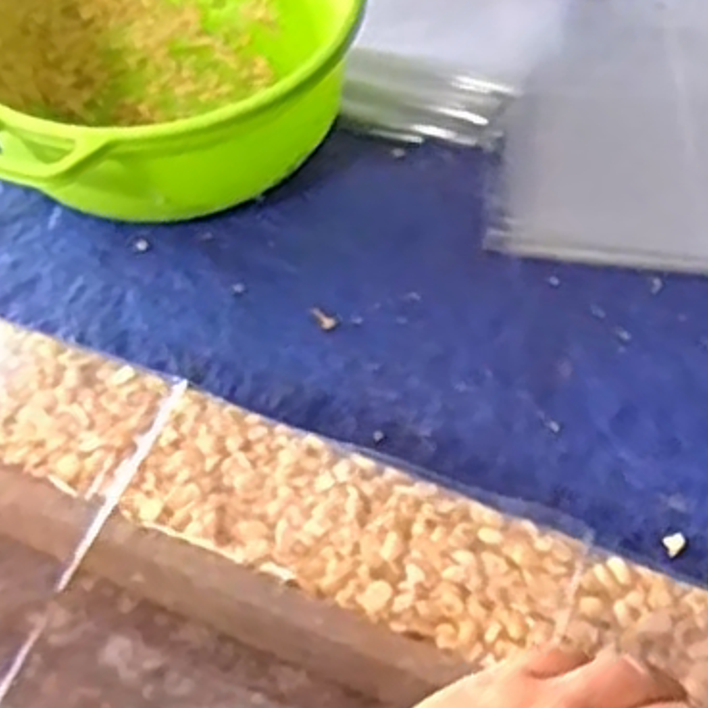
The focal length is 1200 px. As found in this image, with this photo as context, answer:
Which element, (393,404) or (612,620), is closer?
(612,620)

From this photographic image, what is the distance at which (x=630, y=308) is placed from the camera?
22.77 inches

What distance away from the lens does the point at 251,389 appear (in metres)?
0.55

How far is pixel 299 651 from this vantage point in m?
0.44

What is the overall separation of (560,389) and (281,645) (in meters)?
0.18

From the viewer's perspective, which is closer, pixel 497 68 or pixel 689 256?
pixel 689 256

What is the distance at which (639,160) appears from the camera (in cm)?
62.1

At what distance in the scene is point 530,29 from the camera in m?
0.69

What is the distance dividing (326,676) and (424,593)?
4.5 centimetres

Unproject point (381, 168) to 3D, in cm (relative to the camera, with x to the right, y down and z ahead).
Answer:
(1.5, -10.0, 63.8)

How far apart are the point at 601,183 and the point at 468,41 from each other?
135 millimetres

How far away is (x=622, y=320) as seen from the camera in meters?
0.57

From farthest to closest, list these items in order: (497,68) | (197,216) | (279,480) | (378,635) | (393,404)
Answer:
(497,68) → (197,216) → (393,404) → (279,480) → (378,635)

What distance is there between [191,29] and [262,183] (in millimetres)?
149

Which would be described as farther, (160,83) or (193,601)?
(160,83)

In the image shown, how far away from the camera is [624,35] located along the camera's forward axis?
2.229 feet

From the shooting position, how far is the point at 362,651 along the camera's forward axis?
0.42m

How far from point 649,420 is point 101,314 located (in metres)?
0.26

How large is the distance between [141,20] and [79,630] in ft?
1.21

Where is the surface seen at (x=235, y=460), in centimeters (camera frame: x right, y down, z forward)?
(-4.6, 4.1, 47.2)

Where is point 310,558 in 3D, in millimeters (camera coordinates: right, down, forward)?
(-16, 75, 448)

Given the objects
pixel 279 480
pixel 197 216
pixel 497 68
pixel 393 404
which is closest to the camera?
pixel 279 480

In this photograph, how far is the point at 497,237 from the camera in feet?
1.97
